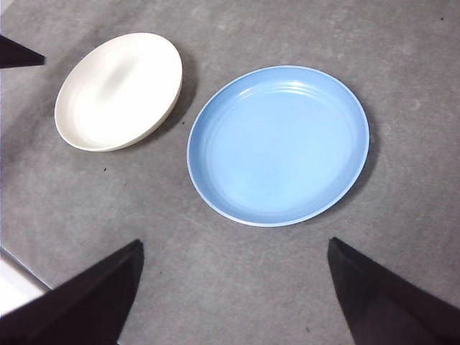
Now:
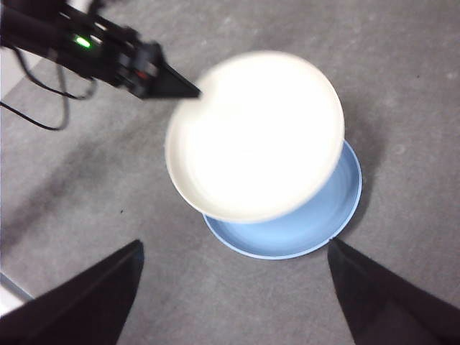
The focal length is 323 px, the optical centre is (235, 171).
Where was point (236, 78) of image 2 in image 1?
moved
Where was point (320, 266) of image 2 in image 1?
[316, 233]
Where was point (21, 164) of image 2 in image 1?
[0, 116]
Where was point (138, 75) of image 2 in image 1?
moved
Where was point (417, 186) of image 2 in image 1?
[432, 147]
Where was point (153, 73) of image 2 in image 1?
moved
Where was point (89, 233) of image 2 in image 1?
[71, 193]
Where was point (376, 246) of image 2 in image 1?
[380, 213]
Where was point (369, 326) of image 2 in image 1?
on the gripper
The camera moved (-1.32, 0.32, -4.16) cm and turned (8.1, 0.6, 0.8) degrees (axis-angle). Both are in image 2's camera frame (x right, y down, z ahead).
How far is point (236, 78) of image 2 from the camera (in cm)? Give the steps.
In image 1: it moved, so can't triangulate
Depth ~ 37.7 cm
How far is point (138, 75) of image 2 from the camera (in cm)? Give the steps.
In image 1: it moved, so can't triangulate
Depth ~ 33.7 cm
